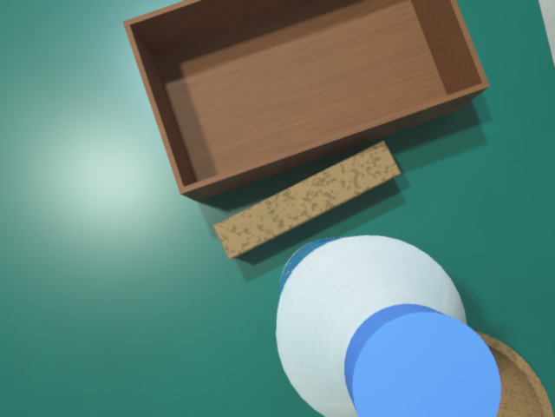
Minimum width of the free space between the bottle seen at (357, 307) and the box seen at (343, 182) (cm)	1.2
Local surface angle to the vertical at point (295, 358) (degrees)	26
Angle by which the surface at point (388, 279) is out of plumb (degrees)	26
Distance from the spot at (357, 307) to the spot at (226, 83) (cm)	20.9
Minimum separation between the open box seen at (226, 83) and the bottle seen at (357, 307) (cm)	4.7
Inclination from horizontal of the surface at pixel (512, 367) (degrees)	62
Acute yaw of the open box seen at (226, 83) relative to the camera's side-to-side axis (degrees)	19
